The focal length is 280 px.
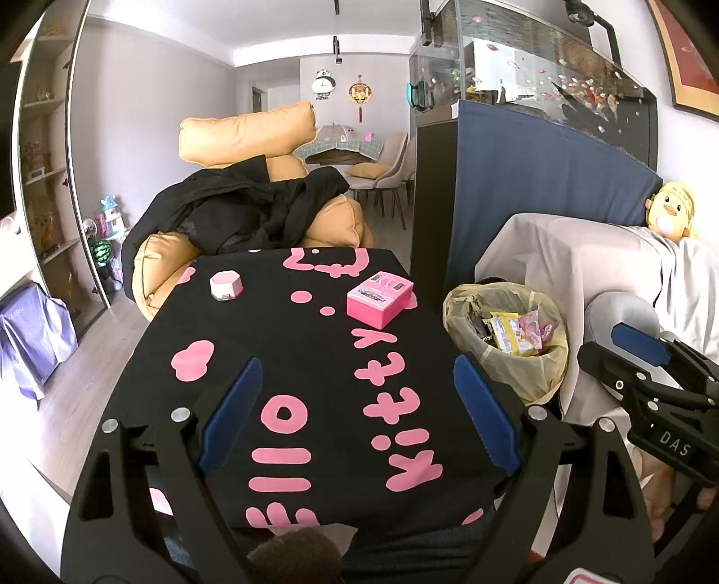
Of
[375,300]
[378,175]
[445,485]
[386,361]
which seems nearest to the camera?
[445,485]

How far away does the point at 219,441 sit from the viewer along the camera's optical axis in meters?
0.066

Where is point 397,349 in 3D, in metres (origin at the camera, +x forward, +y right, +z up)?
(0.408, 0.063, -0.095)

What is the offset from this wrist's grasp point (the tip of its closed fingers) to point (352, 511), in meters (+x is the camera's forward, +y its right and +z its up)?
(0.064, -0.003, -0.175)

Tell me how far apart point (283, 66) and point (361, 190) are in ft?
11.325

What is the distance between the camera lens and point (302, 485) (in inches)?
8.53

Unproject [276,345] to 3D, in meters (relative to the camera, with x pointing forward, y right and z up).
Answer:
(0.401, -0.122, -0.089)

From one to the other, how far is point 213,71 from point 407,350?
4417mm

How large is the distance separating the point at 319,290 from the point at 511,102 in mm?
696

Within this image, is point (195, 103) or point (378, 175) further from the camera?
point (195, 103)

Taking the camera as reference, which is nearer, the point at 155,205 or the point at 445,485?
the point at 445,485

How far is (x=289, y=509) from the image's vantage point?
0.192 metres

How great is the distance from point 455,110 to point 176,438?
0.702 metres

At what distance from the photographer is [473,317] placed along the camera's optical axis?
0.496 metres

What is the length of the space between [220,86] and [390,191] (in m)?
3.086

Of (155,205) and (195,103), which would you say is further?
(195,103)

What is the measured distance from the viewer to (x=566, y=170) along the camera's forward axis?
547mm

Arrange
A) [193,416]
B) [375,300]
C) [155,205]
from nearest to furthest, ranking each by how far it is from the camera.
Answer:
[193,416] < [375,300] < [155,205]

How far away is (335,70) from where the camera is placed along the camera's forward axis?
11.192ft

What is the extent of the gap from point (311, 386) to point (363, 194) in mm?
3344

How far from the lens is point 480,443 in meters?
0.260

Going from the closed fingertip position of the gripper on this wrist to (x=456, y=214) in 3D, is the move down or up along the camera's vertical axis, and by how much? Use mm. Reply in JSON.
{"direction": "up", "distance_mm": 210}

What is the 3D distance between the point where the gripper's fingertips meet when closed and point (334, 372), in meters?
0.247

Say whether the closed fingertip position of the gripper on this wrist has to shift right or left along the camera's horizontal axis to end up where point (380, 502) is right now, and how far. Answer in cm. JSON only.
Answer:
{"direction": "right", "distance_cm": 2.3}

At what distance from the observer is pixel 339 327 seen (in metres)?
0.450

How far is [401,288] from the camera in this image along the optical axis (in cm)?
47.5

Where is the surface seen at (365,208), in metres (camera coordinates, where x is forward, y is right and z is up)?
(3.138, 0.100, 0.918)
